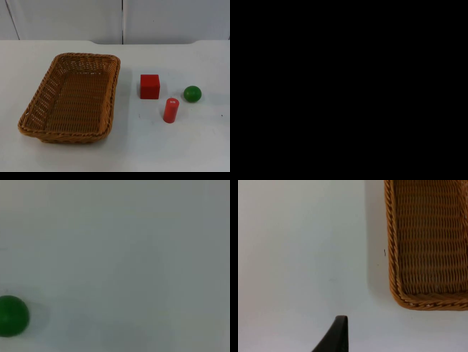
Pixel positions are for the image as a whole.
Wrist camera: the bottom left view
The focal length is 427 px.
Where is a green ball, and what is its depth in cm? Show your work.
Pixel: (7, 315)
Endpoints: (7, 295), (7, 336)
Apparent span = 336 - 295 = 41 px
Physical span ≈ 4.1 cm
Distance = focal length · physical span / apparent span = 427 · 4.1 / 41 = 42.7 cm
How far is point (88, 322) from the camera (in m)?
0.46
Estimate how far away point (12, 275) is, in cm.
48.1
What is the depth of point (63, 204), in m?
0.53
